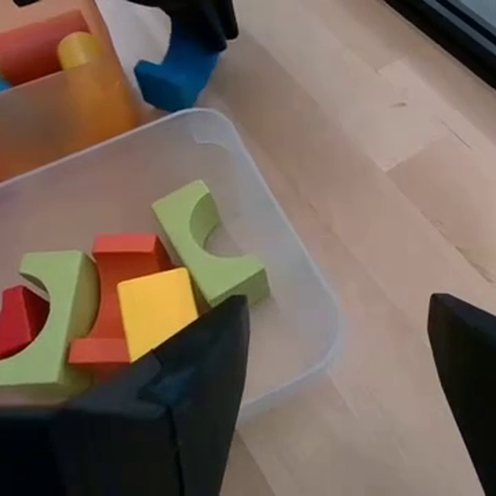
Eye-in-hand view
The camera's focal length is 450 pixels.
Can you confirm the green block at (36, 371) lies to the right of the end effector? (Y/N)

N.

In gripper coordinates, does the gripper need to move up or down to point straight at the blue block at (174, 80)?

In gripper coordinates, the vertical direction toward the blue block at (174, 80) is up.

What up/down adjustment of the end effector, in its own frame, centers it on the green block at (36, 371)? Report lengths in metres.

The up/down move of the end effector in its own frame that lines it up with the green block at (36, 371) is 0.058m down.

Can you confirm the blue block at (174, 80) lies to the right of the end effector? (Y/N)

N.

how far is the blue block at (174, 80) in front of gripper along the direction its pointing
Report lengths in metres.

Ignoring sideways offset, the blue block at (174, 80) is ahead of the fingertips along the gripper's axis by 0.186m.

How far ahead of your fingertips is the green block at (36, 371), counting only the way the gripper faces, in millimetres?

The fingertips would draw even with the green block at (36, 371) after a forward move of 61mm.

